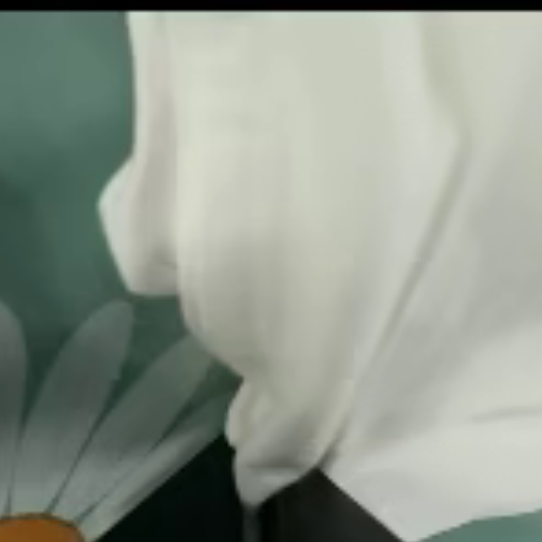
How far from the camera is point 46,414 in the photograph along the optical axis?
0.145 meters

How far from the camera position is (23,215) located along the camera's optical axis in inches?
5.06

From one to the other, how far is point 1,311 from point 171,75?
0.043 m

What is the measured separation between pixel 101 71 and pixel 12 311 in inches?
1.49

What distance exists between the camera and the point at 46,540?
15.5 cm

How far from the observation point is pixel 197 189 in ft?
0.459

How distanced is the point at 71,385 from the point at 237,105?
53 millimetres

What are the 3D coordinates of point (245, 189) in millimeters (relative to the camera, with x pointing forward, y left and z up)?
(143, 4, 13)

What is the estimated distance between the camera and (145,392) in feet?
0.508

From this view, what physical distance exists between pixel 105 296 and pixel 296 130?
4.1 cm

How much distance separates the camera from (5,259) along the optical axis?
12.9cm

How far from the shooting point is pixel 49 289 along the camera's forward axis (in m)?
0.136

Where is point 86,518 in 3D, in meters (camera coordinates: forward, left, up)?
(0.160, 0.034, -0.045)

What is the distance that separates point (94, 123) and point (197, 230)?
24 mm

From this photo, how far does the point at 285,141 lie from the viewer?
0.144 m

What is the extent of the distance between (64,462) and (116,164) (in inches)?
2.12

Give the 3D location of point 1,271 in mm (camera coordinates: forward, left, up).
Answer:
(130, 39, 0)

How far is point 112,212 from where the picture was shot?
0.136m
